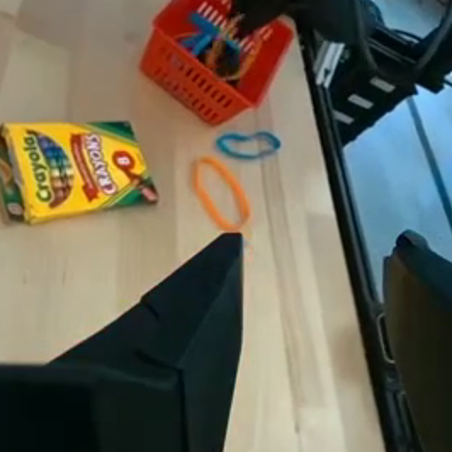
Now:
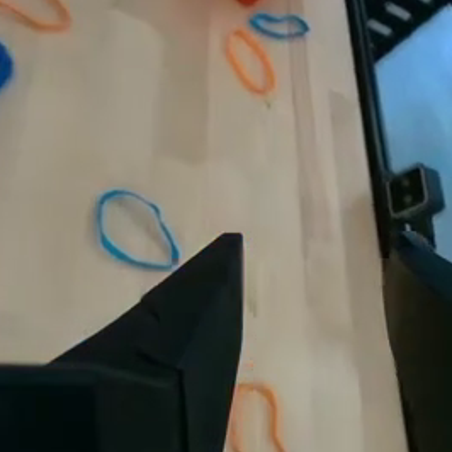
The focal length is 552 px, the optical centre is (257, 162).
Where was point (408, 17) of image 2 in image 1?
[371, 106]
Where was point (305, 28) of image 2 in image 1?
[276, 143]
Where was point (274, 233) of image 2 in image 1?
[262, 409]
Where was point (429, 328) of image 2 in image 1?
on the gripper
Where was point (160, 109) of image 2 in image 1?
[123, 273]
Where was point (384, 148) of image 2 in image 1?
[369, 275]
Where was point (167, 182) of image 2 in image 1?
hidden
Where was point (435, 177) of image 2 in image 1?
hidden
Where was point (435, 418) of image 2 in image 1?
on the gripper
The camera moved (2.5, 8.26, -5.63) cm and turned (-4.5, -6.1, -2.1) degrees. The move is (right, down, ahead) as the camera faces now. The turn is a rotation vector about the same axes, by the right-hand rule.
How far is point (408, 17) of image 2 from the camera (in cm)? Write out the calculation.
Match in image 1: (371, 106)
Lens distortion: small
Corrected for the turn = (371, 106) rotated by (4.5, 6.1, 2.1) degrees = (438, 65)
Disparity in y = 65 − 17 = 48 px
Pixels from centre = 65 − 162 = -97 px
Depth = (focal length × move down − pixels from centre × move ahead) / disparity = (552 × 8.26 − (-97) × (-5.63)) / 48 = (4559.52 − 546.11) / 48 = 4013.41 / 48 = 83.6 cm
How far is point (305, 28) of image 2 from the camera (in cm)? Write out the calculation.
Match in image 1: (276, 143)
Lens distortion: small
Corrected for the turn = (276, 143) rotated by (4.5, 6.1, 2.1) degrees = (337, 101)
Disparity in y = 101 − 28 = 73 px
Pixels from centre = 101 − 162 = -61 px
Depth = (focal length × move down − pixels from centre × move ahead) / disparity = (552 × 8.26 − (-61) × (-5.63)) / 73 = (4559.52 − 343.43) / 73 = 4216.09 / 73 = 57.8 cm
